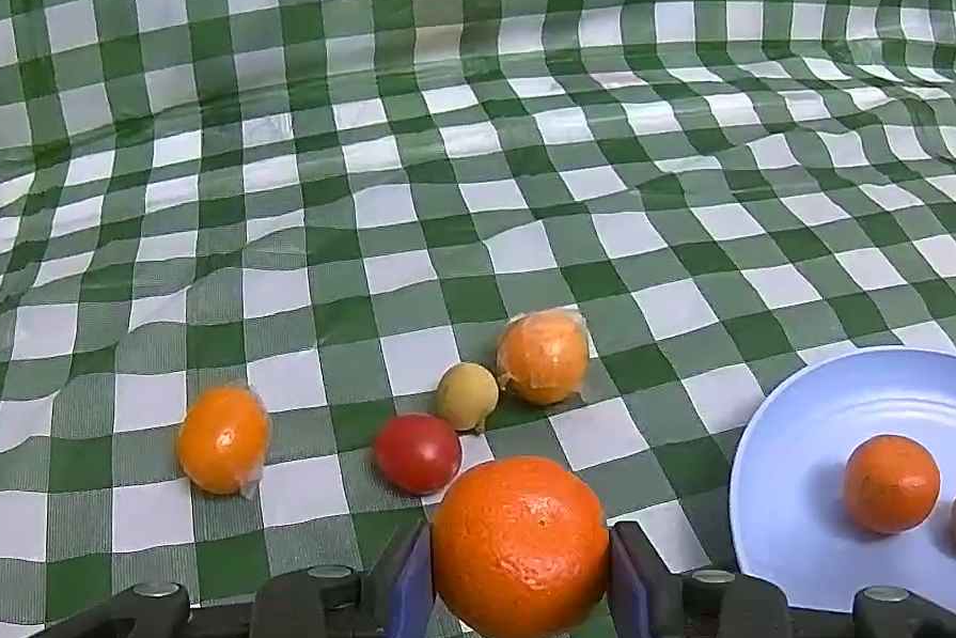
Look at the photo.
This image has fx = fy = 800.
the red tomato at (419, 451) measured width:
34 mm
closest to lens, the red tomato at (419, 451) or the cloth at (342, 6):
the red tomato
